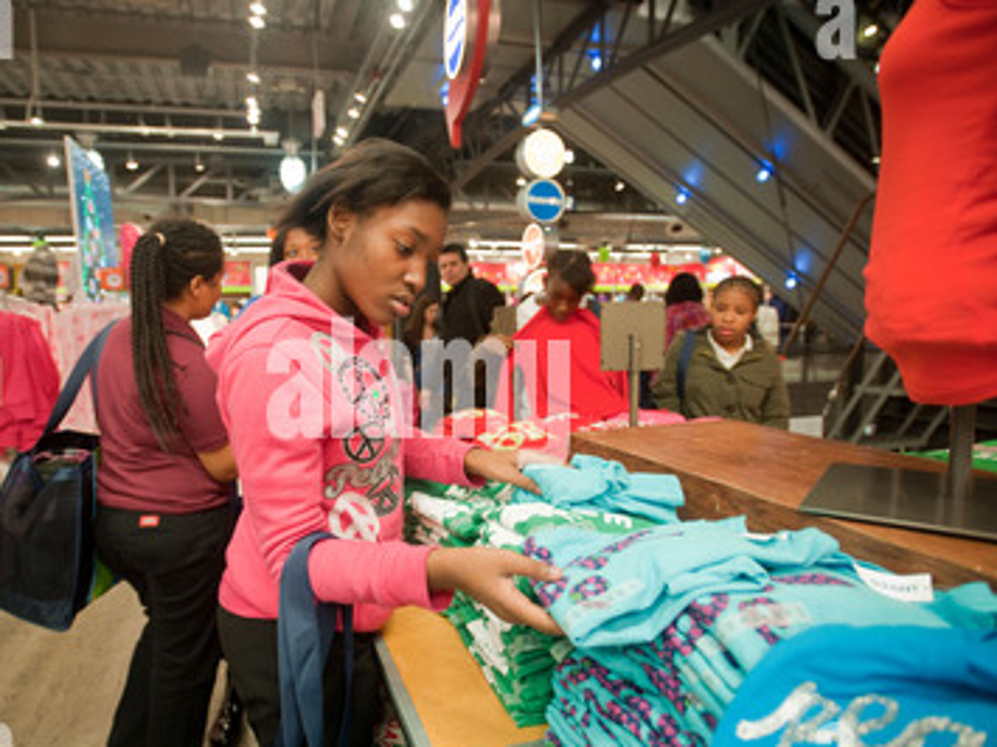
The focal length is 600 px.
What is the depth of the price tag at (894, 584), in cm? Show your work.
Endpoints: (860, 579), (934, 588)
Real size ≈ 9.4 cm
Size in pixels = √((934 - 860)² + (588 - 579)²) = 75 px
Depth = focal length × real size / size in pixels = 600 × 9.4 / 75 = 75.2 cm
